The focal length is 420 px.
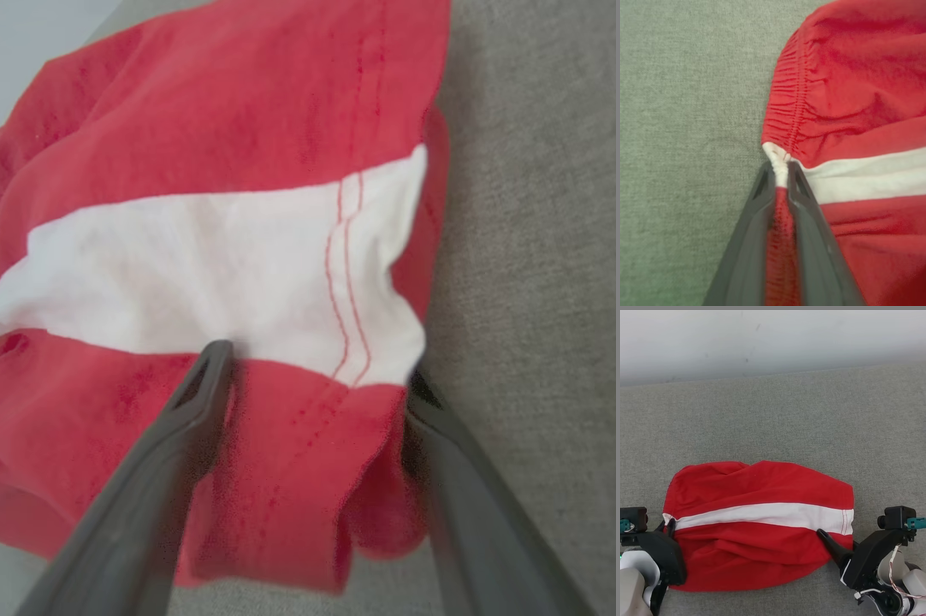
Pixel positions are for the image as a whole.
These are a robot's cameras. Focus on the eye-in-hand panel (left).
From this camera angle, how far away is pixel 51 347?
0.143m

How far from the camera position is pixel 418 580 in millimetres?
89

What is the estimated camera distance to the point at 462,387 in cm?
9.0

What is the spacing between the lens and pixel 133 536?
0.196 ft

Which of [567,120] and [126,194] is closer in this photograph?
[567,120]

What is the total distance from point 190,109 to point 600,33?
3.72 inches

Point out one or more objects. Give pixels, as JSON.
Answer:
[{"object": "hem", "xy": [347, 255]}]

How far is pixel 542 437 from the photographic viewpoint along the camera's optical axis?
0.079 m

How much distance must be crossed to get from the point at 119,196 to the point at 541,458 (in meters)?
0.120

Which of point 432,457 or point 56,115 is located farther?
point 56,115

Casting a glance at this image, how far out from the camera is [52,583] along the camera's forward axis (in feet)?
0.169

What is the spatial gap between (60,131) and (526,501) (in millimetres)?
189

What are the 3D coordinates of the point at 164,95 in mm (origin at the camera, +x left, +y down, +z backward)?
(37, -55, -113)

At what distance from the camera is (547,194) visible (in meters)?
0.087

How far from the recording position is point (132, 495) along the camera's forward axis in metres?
0.065

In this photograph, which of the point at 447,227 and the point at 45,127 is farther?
the point at 45,127

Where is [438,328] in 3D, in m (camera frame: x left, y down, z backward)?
(-0.030, 0.005, -0.096)

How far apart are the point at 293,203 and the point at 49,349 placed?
103mm
